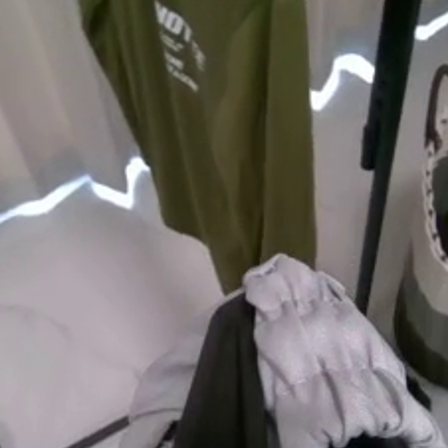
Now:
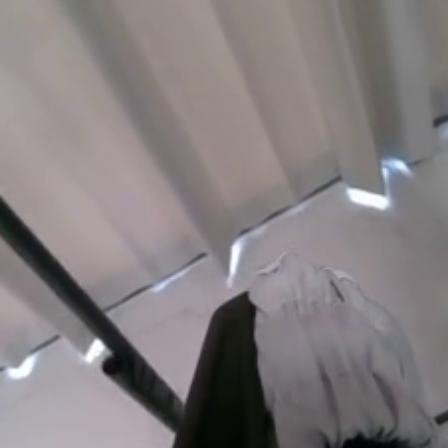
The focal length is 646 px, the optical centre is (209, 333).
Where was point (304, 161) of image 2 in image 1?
[48, 155]
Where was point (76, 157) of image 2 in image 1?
out of view
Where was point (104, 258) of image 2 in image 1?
out of view
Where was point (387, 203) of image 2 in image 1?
[132, 202]
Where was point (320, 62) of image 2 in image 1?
[54, 40]
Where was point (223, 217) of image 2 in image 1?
out of view
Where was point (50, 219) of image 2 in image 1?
out of view
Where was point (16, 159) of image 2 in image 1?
out of view
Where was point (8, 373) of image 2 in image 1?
out of view
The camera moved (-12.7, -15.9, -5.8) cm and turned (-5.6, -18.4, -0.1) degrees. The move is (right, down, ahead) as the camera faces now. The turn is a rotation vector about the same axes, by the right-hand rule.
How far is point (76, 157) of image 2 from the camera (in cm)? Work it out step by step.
In image 1: out of view, so can't triangulate
Estimated depth ≈ 130.1 cm
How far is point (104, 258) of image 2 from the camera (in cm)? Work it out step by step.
In image 1: out of view, so can't triangulate
Estimated depth ≈ 154.8 cm
